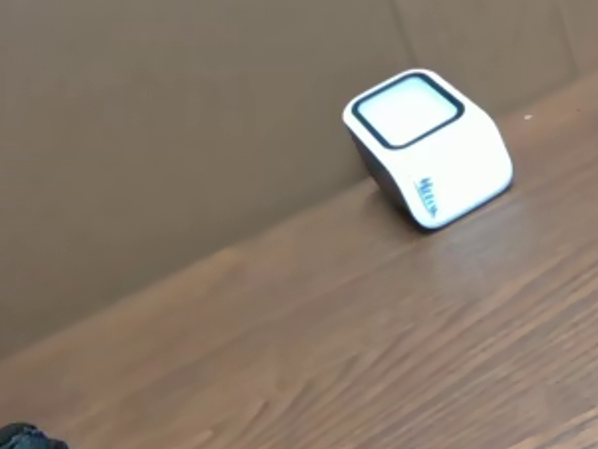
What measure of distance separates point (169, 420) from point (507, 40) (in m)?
0.45

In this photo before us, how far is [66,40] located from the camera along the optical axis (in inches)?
22.75

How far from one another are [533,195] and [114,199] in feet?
1.28

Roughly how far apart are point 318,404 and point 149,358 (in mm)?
193

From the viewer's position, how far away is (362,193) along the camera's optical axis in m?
0.61

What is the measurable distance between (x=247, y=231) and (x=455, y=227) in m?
0.25

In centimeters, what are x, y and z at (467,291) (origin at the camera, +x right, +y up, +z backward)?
(11.0, -4.3, -40.8)

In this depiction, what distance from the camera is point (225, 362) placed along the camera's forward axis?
18.47 inches

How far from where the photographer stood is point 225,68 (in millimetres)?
594

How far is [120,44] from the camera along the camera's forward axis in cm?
58.1

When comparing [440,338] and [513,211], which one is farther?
[513,211]

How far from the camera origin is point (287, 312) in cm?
49.0

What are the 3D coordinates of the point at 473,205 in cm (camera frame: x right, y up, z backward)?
(13.5, 1.4, -48.6)

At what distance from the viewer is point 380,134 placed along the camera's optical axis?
50.4 cm

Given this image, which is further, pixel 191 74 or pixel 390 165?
pixel 191 74

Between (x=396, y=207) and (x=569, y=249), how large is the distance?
0.591 feet

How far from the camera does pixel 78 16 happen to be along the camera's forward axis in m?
0.57

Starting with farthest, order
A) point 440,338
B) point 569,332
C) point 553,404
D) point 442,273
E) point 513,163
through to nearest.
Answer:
point 513,163 → point 442,273 → point 440,338 → point 569,332 → point 553,404

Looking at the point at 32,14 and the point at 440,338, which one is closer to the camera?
the point at 440,338

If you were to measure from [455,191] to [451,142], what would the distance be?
0.123ft

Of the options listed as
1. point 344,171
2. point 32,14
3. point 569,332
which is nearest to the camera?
point 569,332

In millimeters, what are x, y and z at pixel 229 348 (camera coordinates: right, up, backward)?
(-50, -92, -484)

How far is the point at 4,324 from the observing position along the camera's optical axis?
2.279ft
